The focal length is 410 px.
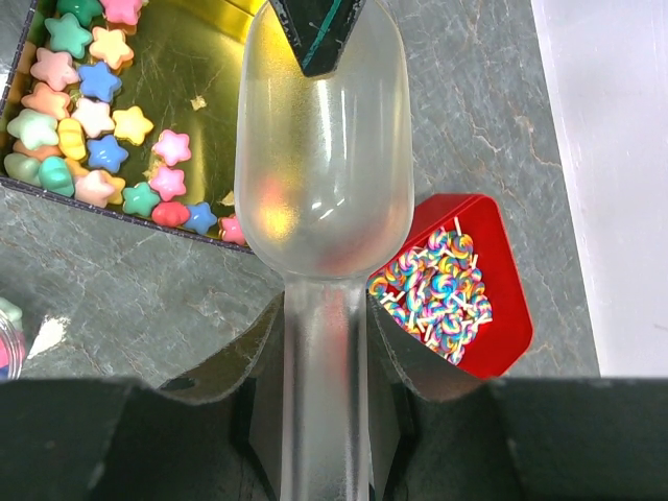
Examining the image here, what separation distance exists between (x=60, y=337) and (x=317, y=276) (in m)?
0.240

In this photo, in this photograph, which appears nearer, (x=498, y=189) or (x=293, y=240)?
(x=293, y=240)

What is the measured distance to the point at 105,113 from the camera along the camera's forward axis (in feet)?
0.837

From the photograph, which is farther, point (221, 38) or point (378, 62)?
point (221, 38)

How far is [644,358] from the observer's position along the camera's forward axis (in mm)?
564

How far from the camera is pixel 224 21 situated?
290mm

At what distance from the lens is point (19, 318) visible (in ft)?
0.810

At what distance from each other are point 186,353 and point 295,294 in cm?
22.5

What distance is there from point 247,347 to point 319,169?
5.1 cm

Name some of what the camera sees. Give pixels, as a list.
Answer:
- clear scoop (325, 177)

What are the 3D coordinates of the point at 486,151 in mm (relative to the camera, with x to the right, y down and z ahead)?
(169, -109, 445)

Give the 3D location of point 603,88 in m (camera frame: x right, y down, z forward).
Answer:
(0.300, -0.181, 0.446)

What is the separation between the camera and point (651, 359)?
556 millimetres

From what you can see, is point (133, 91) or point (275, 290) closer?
point (133, 91)

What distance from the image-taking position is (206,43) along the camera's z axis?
11.35 inches

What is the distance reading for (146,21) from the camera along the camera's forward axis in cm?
26.6

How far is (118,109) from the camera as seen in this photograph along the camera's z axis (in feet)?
0.860

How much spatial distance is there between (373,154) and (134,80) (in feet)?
0.727
